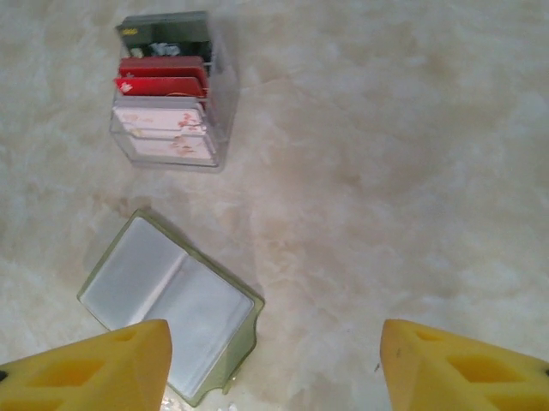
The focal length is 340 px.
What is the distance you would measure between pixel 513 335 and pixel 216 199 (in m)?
0.264

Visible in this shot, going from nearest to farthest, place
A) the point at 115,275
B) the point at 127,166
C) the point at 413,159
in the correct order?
the point at 413,159 → the point at 115,275 → the point at 127,166

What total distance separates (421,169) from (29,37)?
535mm

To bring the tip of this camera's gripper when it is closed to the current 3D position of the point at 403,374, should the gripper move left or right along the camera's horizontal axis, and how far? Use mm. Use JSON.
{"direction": "right", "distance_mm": 30}

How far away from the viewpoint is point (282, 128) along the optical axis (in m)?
0.329

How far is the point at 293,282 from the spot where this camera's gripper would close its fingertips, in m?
0.197

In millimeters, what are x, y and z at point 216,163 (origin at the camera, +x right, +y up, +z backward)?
(-56, 44, -325)

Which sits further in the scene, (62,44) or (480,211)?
(62,44)

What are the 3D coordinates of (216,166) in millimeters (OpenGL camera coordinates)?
(-56, 41, -328)

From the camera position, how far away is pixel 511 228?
25.9 cm

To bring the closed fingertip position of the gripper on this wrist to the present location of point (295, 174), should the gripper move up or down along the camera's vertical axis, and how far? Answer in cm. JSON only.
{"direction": "up", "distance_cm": 6.8}

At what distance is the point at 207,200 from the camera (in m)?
0.329

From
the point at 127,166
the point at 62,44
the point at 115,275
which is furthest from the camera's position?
the point at 62,44

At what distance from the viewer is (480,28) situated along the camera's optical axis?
307 mm

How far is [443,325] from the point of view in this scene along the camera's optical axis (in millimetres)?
253

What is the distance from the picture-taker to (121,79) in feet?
0.993

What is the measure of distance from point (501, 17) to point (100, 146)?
1.389 ft

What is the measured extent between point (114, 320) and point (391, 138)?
30.0 centimetres

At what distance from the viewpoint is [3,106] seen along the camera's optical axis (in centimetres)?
43.7

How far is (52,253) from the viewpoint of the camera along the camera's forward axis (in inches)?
14.07

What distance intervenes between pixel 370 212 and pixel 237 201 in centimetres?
12.2

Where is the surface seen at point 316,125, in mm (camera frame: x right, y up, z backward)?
(39, 80, -321)

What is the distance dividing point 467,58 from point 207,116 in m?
0.241

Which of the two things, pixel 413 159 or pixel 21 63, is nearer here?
pixel 413 159

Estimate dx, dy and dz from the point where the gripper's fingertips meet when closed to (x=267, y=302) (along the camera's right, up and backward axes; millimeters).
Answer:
(-7, -45, -196)

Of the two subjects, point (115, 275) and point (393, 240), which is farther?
point (115, 275)

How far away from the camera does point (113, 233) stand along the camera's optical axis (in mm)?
345
